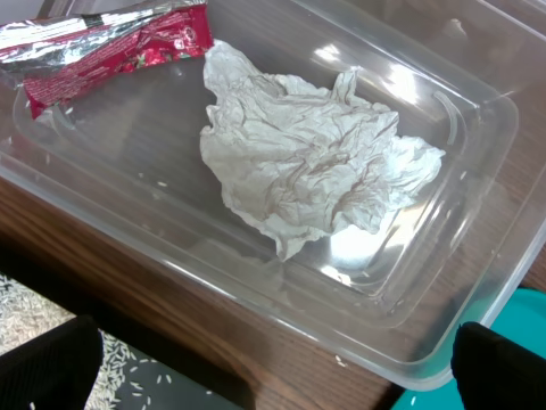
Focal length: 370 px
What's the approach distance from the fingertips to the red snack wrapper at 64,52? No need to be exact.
About 16cm.
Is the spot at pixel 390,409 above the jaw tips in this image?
No.
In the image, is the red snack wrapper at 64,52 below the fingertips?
No.
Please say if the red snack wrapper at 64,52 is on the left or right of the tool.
Left.
